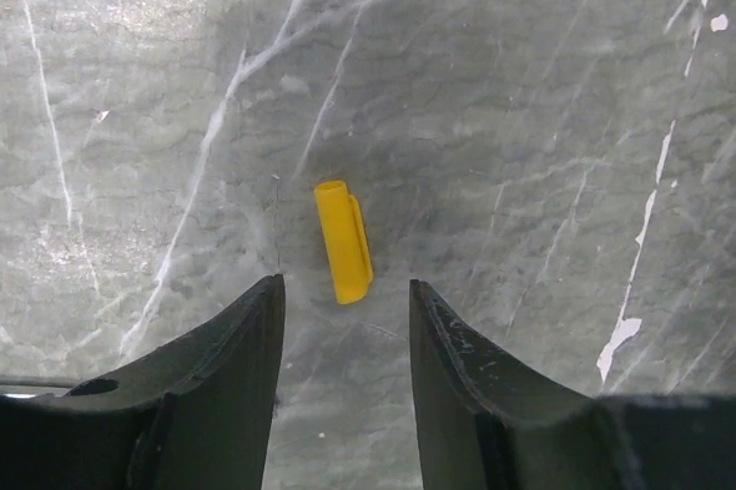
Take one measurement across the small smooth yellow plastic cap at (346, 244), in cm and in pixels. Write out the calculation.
True span: about 4.3 cm
Edges: (333, 181), (358, 300)
Span in the image = sqrt((358 - 333)^2 + (300 - 181)^2) = 122 px
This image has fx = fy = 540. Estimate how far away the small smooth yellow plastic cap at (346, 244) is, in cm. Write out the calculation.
Distance from the camera = focal length * true span / span in the image = 540 * 4.3 / 122 = 19.0 cm
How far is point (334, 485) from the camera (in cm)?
22.6
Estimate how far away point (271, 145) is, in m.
0.177
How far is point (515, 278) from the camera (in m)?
0.212
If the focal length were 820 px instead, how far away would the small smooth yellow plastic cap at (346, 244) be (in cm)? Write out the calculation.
Distance from the camera = focal length * true span / span in the image = 820 * 4.3 / 122 = 28.9 cm
